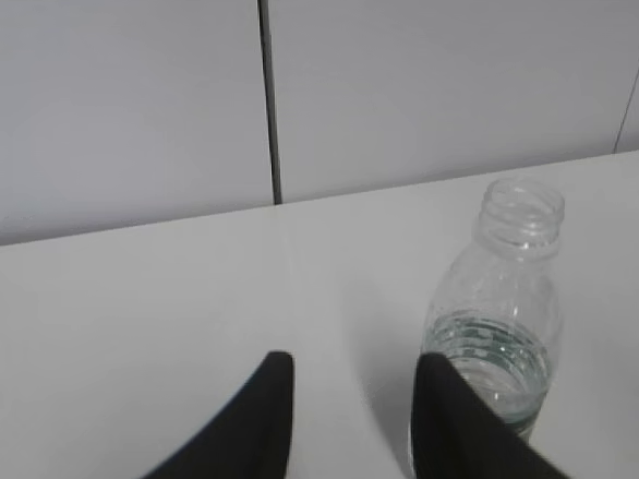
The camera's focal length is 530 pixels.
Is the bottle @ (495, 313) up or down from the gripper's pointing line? down
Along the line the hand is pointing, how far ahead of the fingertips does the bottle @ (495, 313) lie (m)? 0.088
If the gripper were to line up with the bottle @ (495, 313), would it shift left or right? right
